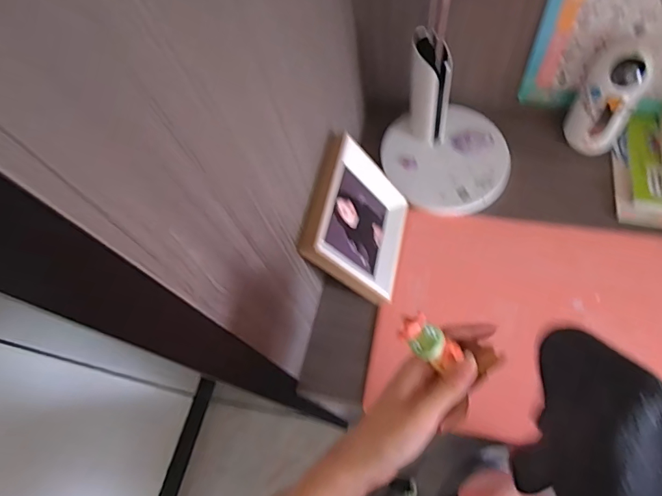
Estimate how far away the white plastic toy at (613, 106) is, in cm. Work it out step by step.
Opposite edges: (638, 46), (575, 151)
Physical size ≈ 19.4 cm
Apparent size = √((638 − 575)² + (151 − 46)²) = 122 px
Focal length ≈ 430 px
Depth = focal length × physical size / apparent size = 430 × 19.4 / 122 = 68.4 cm
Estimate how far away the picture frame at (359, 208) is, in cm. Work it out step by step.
Opposite edges: (331, 134), (380, 304)
Physical size ≈ 24.8 cm
Apparent size = √((380 − 331)² + (304 − 134)²) = 177 px
Depth = focal length × physical size / apparent size = 430 × 24.8 / 177 = 60.2 cm
